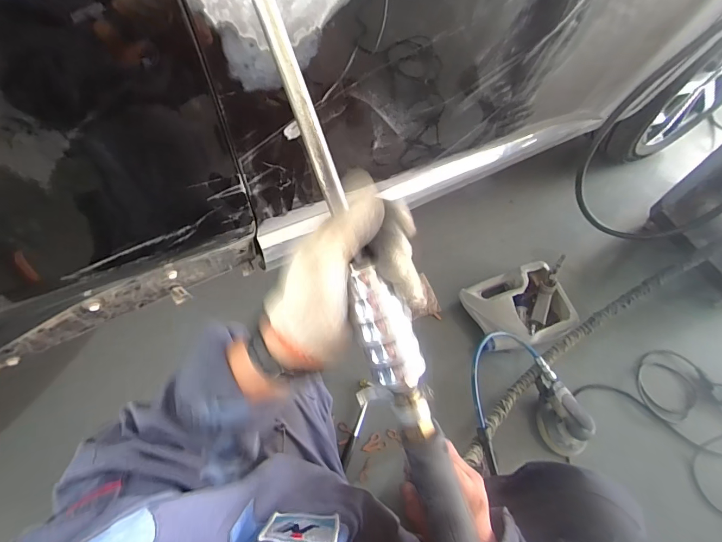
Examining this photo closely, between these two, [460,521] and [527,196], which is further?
[527,196]

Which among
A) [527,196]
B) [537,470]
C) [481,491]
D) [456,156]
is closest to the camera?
[481,491]

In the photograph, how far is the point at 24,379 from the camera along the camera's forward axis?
103.7cm

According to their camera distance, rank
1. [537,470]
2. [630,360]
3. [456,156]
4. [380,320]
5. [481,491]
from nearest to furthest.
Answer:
1. [380,320]
2. [481,491]
3. [537,470]
4. [456,156]
5. [630,360]

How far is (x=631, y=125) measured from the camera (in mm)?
1453

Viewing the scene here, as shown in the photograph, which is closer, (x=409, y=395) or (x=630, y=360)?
(x=409, y=395)

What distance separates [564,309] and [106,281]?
1181mm

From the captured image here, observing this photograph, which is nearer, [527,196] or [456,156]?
[456,156]

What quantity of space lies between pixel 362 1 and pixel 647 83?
1.05m

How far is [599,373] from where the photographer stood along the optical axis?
4.369ft

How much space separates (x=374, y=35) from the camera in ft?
1.50

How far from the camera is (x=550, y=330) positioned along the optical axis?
1236 millimetres

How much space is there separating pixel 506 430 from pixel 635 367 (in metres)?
0.49

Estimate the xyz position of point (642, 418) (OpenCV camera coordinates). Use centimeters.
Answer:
(81.2, 42.7, 110.1)

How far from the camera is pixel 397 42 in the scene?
19.10 inches

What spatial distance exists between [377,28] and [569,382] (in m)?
1.41

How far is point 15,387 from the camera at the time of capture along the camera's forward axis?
102.3 centimetres

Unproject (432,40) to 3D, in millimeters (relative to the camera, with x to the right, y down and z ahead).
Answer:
(97, -311, 515)

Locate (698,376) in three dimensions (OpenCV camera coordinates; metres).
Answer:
(1.003, 0.313, 1.132)

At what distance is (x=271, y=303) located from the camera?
11.87 inches

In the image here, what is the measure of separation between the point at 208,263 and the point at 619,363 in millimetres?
1313

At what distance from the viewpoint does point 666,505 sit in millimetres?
1115

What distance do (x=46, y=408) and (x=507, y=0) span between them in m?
1.46
